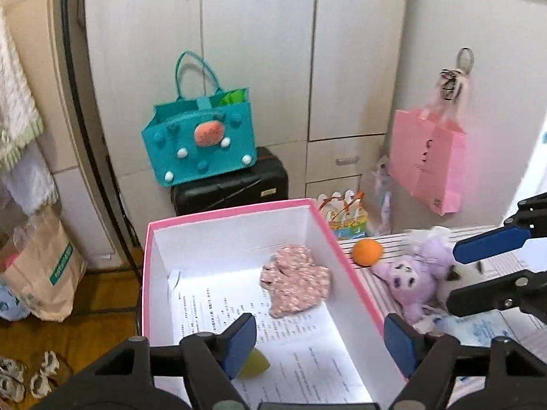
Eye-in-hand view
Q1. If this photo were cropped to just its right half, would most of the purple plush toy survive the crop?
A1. Yes.

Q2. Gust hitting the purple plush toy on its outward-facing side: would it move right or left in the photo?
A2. Left.

